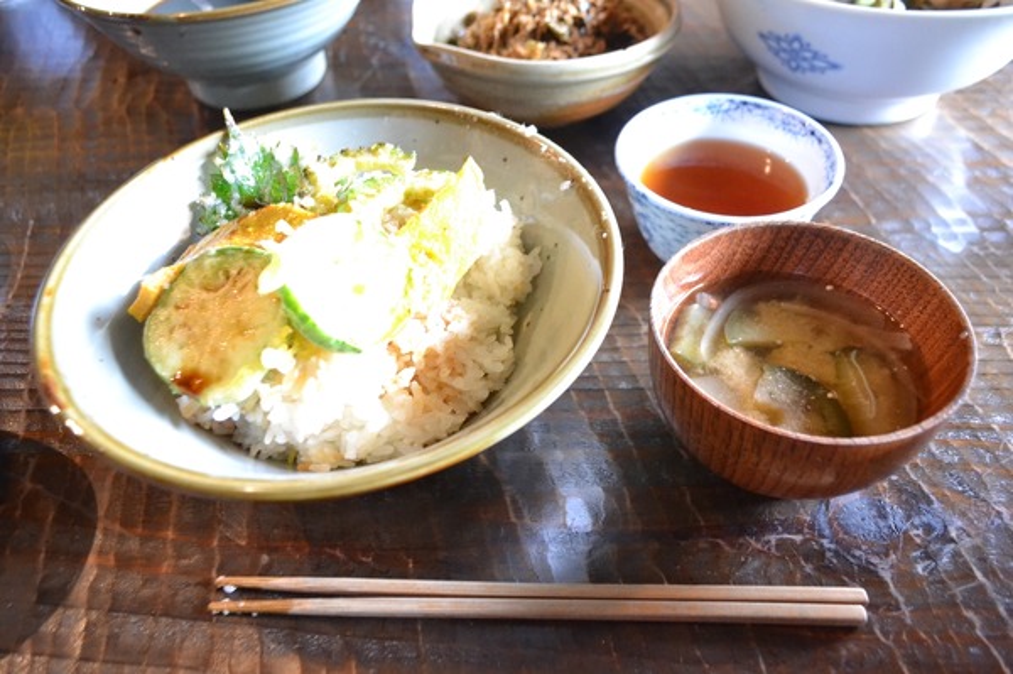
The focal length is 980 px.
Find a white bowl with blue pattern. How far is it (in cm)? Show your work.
Position in the image: (721, 127)
Endpoints: (622, 174), (836, 142)
Size in pixels = √((836 - 622)² + (174 - 142)²) = 216 px
Actual size ≈ 10.0 cm
Depth = focal length × actual size / size in pixels = 980 × 10.0 / 216 = 45.4 cm
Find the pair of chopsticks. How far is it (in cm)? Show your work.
Position in the image: (547, 602)
Endpoints: (213, 602), (866, 602)
Size in pixels = 866 - 213 = 653 px
Actual size ≈ 20.9 cm
Depth = focal length × actual size / size in pixels = 980 × 20.9 / 653 = 31.4 cm
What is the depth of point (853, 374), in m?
0.340
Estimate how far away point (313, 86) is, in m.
0.563
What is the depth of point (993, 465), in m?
0.354
